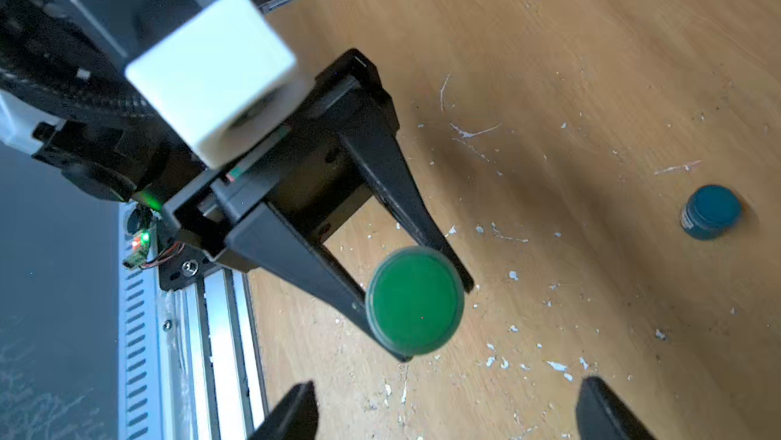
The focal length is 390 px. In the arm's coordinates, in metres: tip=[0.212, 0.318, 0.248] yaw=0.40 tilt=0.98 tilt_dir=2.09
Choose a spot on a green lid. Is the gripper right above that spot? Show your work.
Green lid: at (415, 293)
Where the gripper would land: (489, 409)
Error right in the image ≈ -0.011 m
Error up in the image ≈ 0.030 m
Image right, in the arm's axes = (cos(yaw), sin(yaw)) = (cos(0.40), sin(0.40)) = (0.921, 0.389)
Image up, in the arm's axes = (-sin(yaw), cos(yaw)) = (-0.389, 0.921)
Move = error right * image right + error up * image up = -0.011 * (0.921, 0.389) + 0.030 * (-0.389, 0.921) = (-0.022, 0.023) m
New position = tip + move = (0.212, 0.318) + (-0.022, 0.023) = (0.190, 0.341) m
Length of the move = sqrt((-0.022)^2 + 0.023^2) = 0.032 m
Lined up (within 0.02 m)? 0.032 >= 0.02, so no
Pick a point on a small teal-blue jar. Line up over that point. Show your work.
Small teal-blue jar: at (713, 210)
Where the gripper would land: (489, 409)
Error right in the image ≈ 0.178 m
Error up in the image ≈ 0.127 m
Image right, in the arm's axes = (cos(yaw), sin(yaw)) = (cos(0.40), sin(0.40)) = (0.921, 0.389)
Image up, in the arm's axes = (-sin(yaw), cos(yaw)) = (-0.389, 0.921)
Move = error right * image right + error up * image up = 0.178 * (0.921, 0.389) + 0.127 * (-0.389, 0.921) = (0.115, 0.186) m
New position = tip + move = (0.212, 0.318) + (0.115, 0.186) = (0.327, 0.504) m
Length of the move = sqrt(0.115^2 + 0.186^2) = 0.219 m
Lined up before moving (within 0.02 m)? 0.219 >= 0.02, so no
